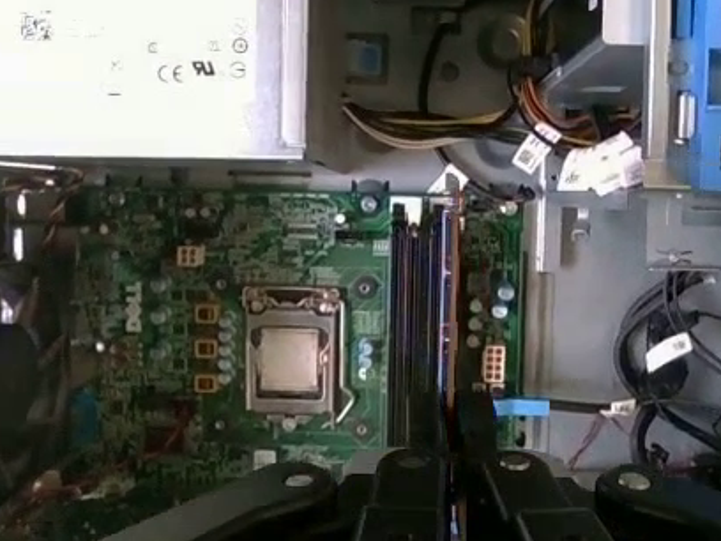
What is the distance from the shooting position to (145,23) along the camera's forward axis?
0.219 metres

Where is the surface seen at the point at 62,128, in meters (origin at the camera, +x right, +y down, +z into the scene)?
(-0.095, -0.045, 0.224)

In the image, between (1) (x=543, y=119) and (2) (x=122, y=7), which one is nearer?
(2) (x=122, y=7)

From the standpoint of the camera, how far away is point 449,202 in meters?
0.355

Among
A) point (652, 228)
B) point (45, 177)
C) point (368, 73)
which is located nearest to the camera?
point (652, 228)

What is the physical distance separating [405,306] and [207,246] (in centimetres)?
10.8

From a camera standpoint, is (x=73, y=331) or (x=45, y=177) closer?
(x=45, y=177)

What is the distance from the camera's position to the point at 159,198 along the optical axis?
36.9cm

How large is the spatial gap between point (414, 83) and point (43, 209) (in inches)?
7.60

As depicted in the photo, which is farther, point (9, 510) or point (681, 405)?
point (681, 405)

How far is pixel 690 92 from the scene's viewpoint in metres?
0.204

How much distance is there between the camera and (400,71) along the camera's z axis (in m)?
0.363

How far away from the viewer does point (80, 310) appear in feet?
1.242

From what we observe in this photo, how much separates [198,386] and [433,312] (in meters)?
0.128

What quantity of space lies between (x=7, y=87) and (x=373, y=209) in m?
0.184

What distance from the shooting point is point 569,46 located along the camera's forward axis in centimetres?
25.7

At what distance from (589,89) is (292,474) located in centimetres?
23.4

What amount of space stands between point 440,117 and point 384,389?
146 mm

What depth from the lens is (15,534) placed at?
0.337 m

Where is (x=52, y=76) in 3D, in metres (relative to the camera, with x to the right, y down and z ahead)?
(-0.098, -0.061, 0.222)

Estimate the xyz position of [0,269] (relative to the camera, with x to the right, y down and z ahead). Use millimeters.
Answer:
(-138, -1, 274)

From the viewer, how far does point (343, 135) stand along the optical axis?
339mm

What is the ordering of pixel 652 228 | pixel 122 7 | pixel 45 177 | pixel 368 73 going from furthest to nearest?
pixel 368 73 → pixel 45 177 → pixel 652 228 → pixel 122 7
